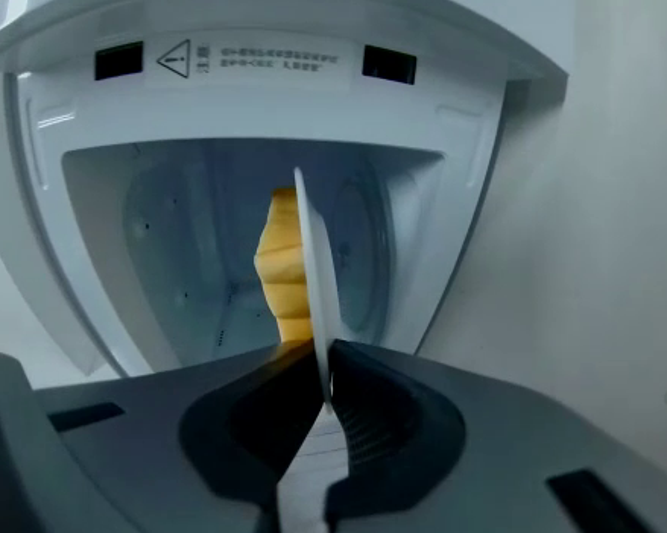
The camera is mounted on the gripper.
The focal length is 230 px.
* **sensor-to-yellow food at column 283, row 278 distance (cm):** 10
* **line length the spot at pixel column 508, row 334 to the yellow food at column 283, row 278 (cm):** 14
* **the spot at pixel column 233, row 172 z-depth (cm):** 30
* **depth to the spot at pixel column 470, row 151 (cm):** 10
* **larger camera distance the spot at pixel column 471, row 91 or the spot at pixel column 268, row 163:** spot at pixel column 268, row 163
